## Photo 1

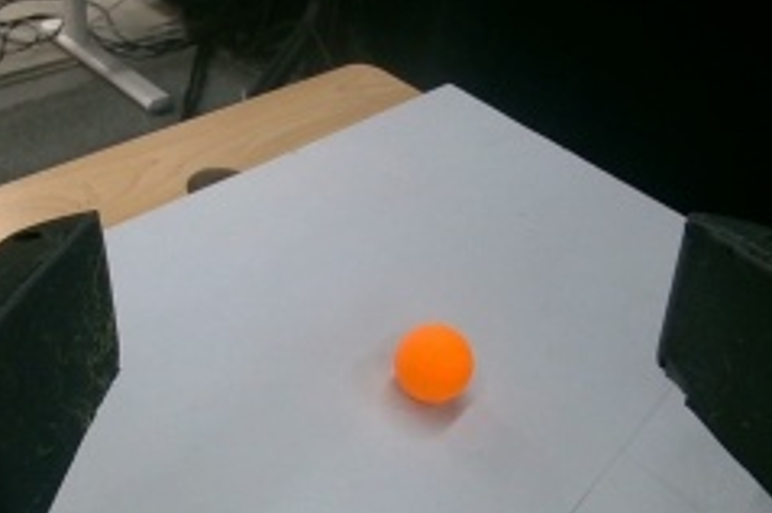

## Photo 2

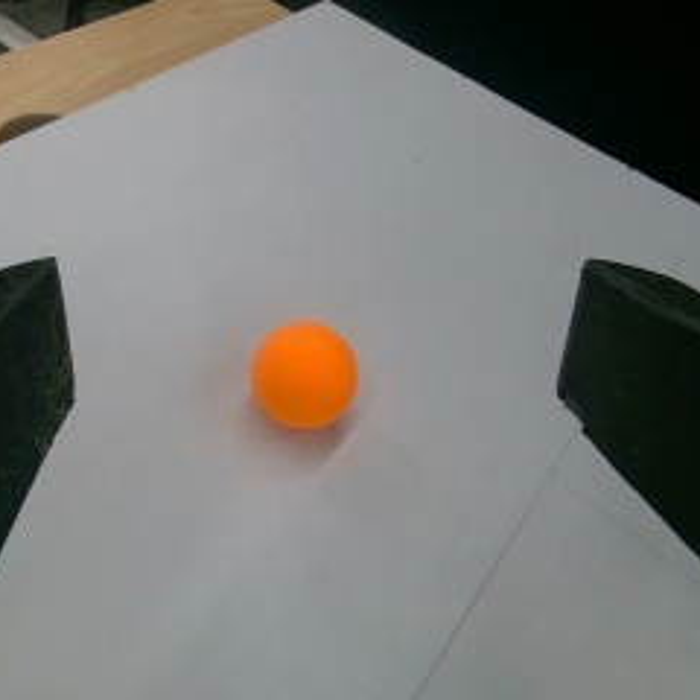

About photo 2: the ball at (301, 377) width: 1.5 inches
